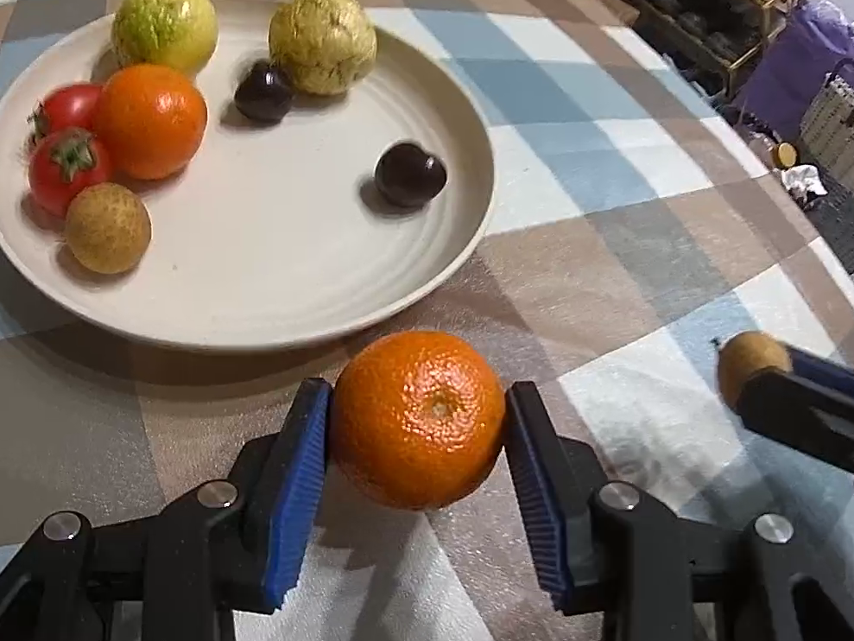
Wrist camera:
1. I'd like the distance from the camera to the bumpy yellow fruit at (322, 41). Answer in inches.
Approximately 7.9 inches.
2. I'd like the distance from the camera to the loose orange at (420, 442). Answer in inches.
Approximately 4.0 inches.
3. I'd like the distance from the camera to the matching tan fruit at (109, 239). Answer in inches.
Approximately 5.2 inches.
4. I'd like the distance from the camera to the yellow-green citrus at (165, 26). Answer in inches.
Approximately 6.9 inches.
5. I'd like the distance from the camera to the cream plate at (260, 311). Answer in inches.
Approximately 6.2 inches.
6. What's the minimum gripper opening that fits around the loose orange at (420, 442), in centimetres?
Approximately 3.8 centimetres.
